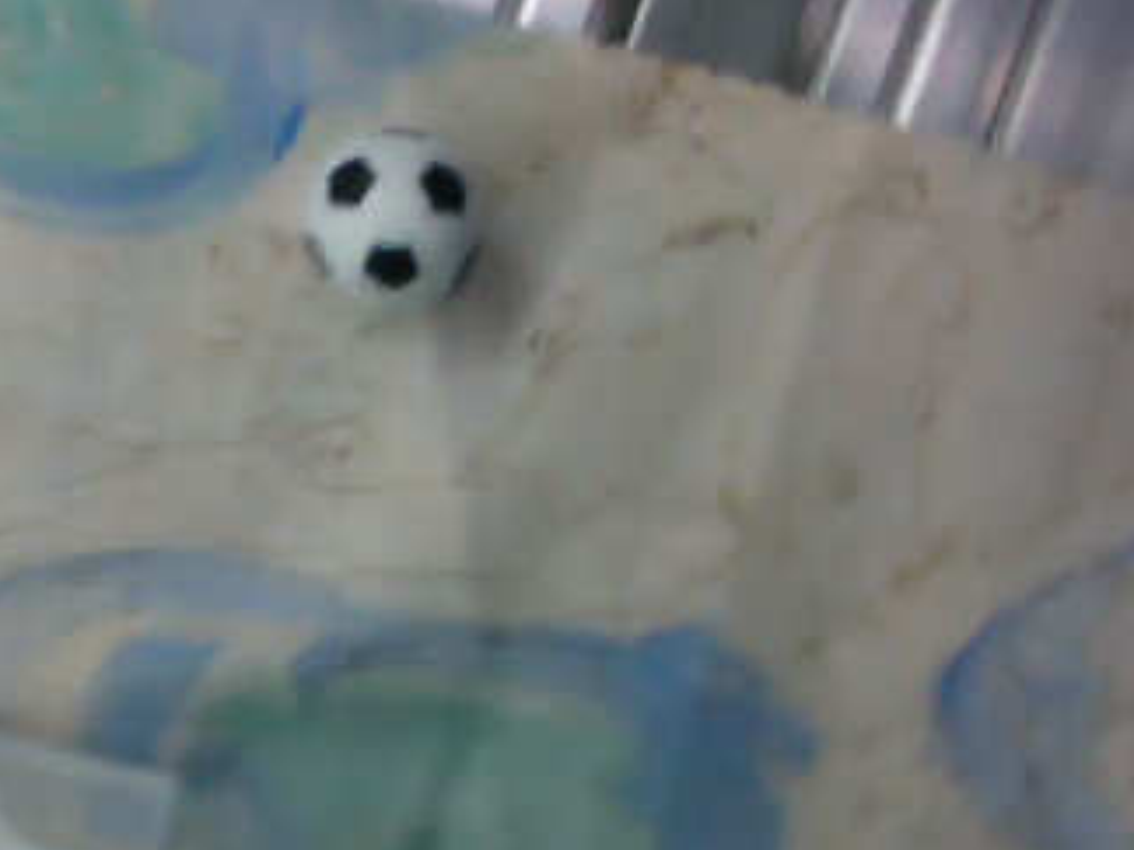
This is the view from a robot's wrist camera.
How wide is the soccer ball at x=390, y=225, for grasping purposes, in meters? 0.03 m
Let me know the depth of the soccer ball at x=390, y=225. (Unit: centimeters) 29 cm
